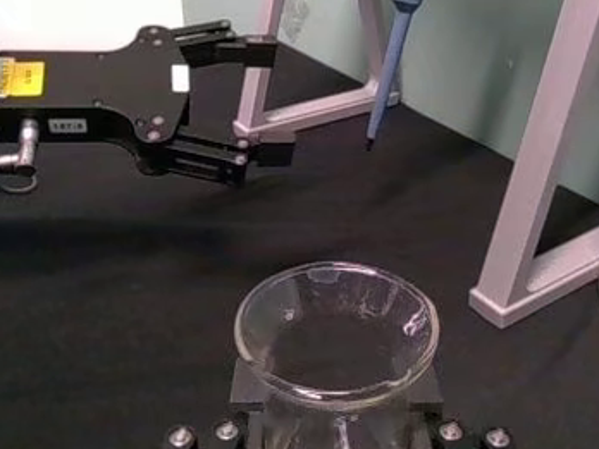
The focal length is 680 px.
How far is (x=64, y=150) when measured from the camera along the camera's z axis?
0.560 meters

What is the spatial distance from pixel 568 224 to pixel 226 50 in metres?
0.257

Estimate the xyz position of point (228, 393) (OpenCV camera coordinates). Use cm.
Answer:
(-3.4, 8.0, 33.4)

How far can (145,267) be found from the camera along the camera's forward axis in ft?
1.375

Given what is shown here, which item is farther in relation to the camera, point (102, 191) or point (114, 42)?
point (114, 42)

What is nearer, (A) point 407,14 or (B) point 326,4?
(A) point 407,14

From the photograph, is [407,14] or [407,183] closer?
[407,14]

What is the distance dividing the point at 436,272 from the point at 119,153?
0.282m

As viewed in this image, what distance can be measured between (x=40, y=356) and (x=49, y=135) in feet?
0.379

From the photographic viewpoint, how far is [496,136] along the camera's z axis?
55.1 centimetres

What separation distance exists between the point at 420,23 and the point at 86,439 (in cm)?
43.8

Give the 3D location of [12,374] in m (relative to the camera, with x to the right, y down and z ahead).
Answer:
(-0.143, 0.074, 0.346)

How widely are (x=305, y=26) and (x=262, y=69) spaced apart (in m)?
0.252

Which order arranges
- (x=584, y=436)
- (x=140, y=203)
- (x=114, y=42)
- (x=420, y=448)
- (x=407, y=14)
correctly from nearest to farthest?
(x=420, y=448) < (x=584, y=436) < (x=407, y=14) < (x=140, y=203) < (x=114, y=42)

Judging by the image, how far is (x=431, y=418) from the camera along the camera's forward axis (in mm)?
148

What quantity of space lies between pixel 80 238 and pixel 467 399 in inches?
10.40

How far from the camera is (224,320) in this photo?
0.377 meters

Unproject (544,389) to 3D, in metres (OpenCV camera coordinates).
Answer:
(0.119, 0.079, 0.334)

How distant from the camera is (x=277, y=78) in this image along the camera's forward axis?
70.4 cm

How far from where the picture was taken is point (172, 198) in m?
0.490

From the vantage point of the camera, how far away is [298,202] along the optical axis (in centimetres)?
48.5

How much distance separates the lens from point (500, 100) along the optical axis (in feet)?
1.758

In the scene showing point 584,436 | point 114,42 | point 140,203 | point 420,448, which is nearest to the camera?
point 420,448
